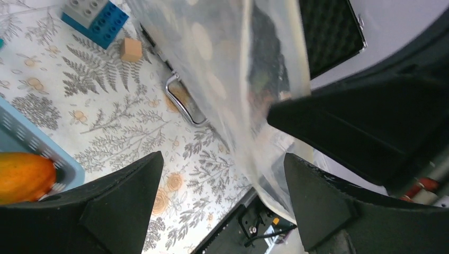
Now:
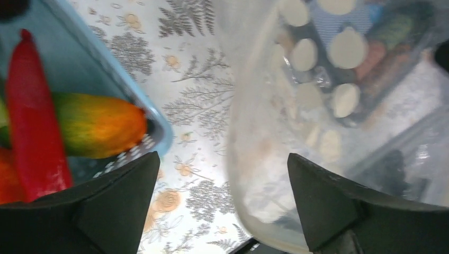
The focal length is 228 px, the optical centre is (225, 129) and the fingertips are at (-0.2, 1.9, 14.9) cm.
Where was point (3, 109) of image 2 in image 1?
out of view
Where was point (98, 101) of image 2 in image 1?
[2, 156]
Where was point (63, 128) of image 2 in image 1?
out of view
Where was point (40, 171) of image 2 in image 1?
out of view
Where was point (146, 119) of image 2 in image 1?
[55, 168]
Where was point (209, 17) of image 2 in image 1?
[111, 78]
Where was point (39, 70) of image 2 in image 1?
out of view
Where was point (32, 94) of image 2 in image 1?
out of view
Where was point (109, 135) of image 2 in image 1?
[15, 186]
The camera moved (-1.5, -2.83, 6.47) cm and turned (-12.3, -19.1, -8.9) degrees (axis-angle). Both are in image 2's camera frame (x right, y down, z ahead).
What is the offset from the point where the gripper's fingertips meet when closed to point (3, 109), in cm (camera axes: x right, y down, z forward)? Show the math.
In image 1: out of view, so can't triangulate
Depth by eye ~ 15.9 cm
Right of the camera = (x - centre x) * depth / focal length = (3 - 225) * 15.9 / 228 = -15.5 cm
Down from the camera = (y - centre y) * depth / focal length = (109 - 129) * 15.9 / 228 = -1.4 cm
Offset = (right, down, depth) - fingertips = (-15.5, -1.4, 15.9) - (-0.2, 1.9, 14.9) = (-15.3, -3.3, 1.0) cm
Between the fingers? no
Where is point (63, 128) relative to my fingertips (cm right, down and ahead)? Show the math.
In image 1: out of view, so can't triangulate
Depth by eye ~ 18.3 cm
Right of the camera ~ -13.2 cm
Down from the camera ~ 0.0 cm
Offset = (right, down, depth) - fingertips = (-13.2, 0.0, 18.3) - (-0.2, 1.9, 14.9) = (-13.0, -1.9, 3.4) cm
Between the fingers? no
